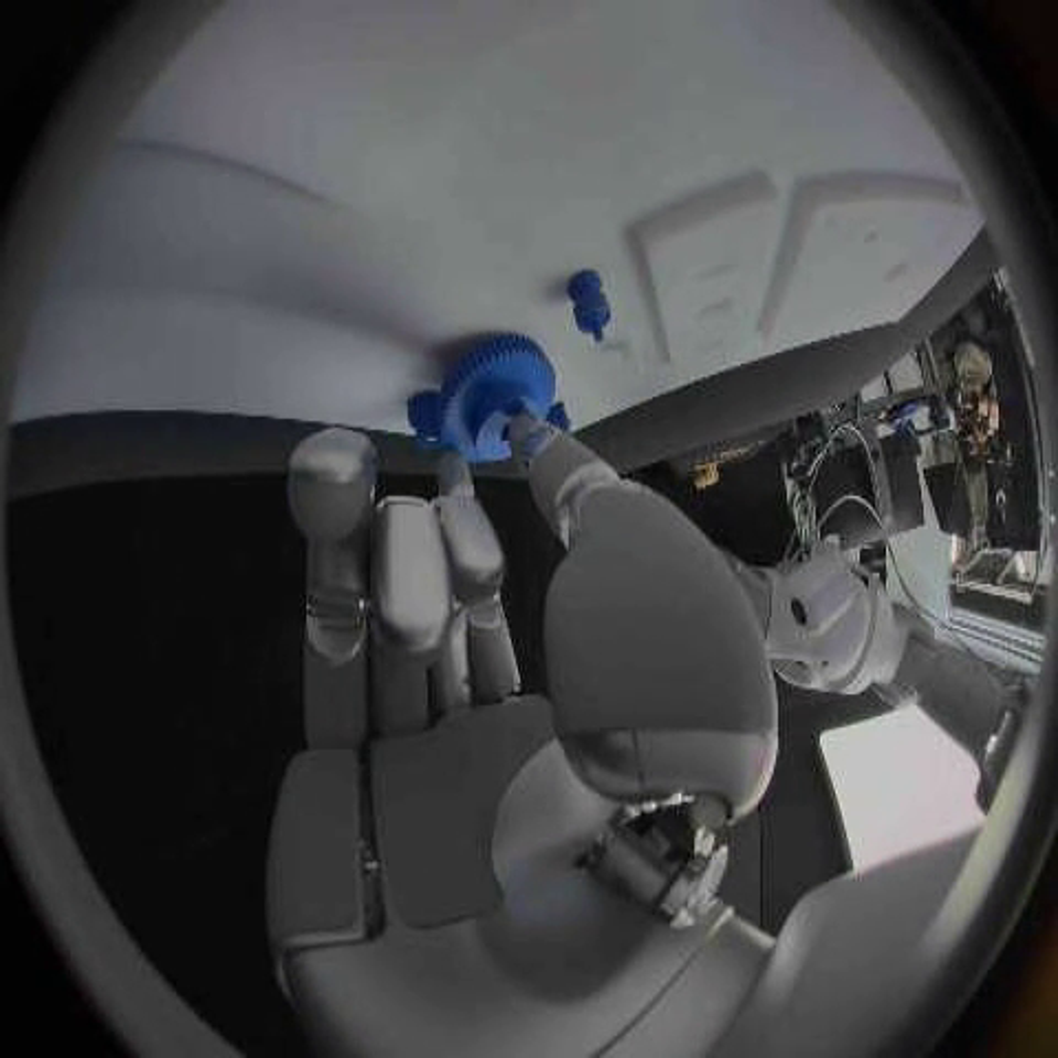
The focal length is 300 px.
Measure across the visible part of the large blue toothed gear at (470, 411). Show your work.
Real span: about 7.4 cm
Edges: (420, 438), (551, 370)
Apparent span = sqrt((551 - 420)^2 + (438 - 370)^2) = 148 px
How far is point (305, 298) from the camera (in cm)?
6.9
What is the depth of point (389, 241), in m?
0.06
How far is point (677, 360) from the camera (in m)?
0.16
